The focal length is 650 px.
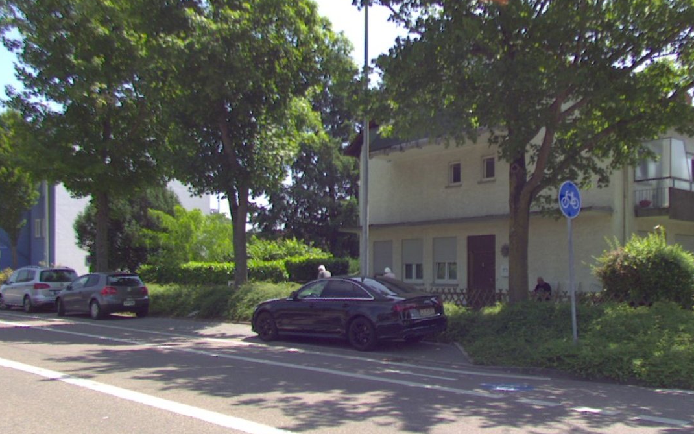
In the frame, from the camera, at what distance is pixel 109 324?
20377 millimetres

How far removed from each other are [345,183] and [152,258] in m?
13.7

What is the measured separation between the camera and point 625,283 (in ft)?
49.8

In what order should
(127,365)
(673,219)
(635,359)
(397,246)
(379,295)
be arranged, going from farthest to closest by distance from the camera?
(397,246) → (673,219) → (379,295) → (127,365) → (635,359)

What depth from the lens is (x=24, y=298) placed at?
24.9 m

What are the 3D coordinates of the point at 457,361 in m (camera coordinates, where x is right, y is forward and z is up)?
(1.99, 11.39, -2.51)

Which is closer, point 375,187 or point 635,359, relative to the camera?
point 635,359

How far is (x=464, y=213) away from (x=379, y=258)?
5238mm

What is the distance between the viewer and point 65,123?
26.6 metres

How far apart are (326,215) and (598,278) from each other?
29.0m

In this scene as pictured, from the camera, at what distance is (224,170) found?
19601mm

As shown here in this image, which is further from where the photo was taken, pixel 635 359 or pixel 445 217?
pixel 445 217

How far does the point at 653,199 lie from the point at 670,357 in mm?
12036

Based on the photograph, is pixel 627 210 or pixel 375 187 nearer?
pixel 627 210

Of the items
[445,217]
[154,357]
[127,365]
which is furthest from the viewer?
[445,217]

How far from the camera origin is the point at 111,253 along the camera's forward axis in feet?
109

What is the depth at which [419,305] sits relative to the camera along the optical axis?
40.9 feet

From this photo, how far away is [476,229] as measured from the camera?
74.6 ft

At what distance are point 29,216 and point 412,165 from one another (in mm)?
31943

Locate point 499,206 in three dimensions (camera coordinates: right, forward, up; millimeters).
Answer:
(5236, 21944, 341)

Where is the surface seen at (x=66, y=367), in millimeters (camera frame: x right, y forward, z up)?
(-4168, 9777, -2196)

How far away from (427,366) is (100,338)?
8250 mm

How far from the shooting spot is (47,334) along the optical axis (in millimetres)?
16076
